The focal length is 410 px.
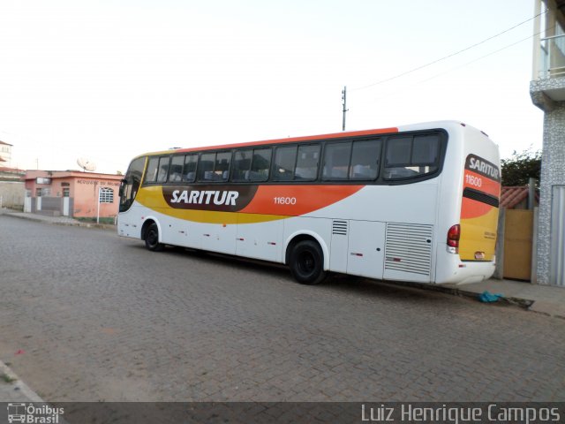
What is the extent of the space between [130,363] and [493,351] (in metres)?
4.38

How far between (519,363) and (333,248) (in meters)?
4.45

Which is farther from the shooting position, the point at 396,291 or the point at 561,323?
the point at 396,291

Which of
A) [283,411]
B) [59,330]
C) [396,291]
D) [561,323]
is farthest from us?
[396,291]

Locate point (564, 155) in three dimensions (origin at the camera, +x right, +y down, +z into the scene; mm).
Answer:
(6834, -1358, 9969)

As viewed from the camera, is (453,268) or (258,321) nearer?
(258,321)

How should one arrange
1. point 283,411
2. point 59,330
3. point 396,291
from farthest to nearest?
point 396,291
point 59,330
point 283,411

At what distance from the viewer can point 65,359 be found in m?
4.35

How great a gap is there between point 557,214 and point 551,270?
138 cm

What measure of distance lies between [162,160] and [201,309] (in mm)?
8314

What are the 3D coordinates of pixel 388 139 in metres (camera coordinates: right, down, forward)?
(2.08, -1.43, 8.05)

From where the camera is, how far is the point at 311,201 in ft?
30.2

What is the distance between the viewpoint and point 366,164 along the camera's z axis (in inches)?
327

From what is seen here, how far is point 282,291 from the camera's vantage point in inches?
325

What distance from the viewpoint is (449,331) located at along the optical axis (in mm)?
6027

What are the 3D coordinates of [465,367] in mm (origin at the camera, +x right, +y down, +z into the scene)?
(2047, 1731, 4598)

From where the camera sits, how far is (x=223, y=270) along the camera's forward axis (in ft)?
35.1

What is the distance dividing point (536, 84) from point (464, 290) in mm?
5261

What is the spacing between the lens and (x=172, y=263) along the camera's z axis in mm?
11320

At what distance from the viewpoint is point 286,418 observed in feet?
11.0

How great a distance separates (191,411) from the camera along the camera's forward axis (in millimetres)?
3402

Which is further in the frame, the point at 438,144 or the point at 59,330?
the point at 438,144

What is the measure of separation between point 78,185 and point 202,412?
104ft
